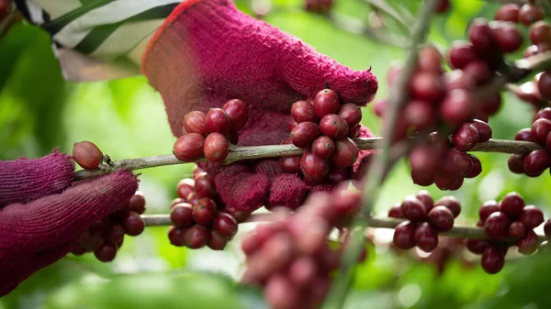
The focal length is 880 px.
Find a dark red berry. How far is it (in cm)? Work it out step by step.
Position in the image: (313, 167)
Opposite edges: (304, 153), (322, 181)
Size in pixels = √((322 − 304)² + (181 − 153)²) = 33 px
Physical size ≈ 1.7 cm
Depth = focal length × physical size / size in pixels = 880 × 1.7 / 33 = 45.3 cm
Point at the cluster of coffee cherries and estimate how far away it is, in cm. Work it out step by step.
Position in the image: (323, 138)
Opposite edges: (316, 183), (331, 90)
Size in pixels = √((331 − 316)² + (183 − 90)²) = 94 px
Physical size ≈ 4.9 cm
Depth = focal length × physical size / size in pixels = 880 × 4.9 / 94 = 45.9 cm
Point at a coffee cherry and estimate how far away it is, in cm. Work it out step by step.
Position in the image: (427, 86)
Opposite edges: (410, 82), (444, 91)
Size in pixels = √((444 − 410)² + (91 − 82)²) = 35 px
Physical size ≈ 1.4 cm
Depth = focal length × physical size / size in pixels = 880 × 1.4 / 35 = 35.2 cm
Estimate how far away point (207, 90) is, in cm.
55.2
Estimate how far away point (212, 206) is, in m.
0.527
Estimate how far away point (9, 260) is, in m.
0.459
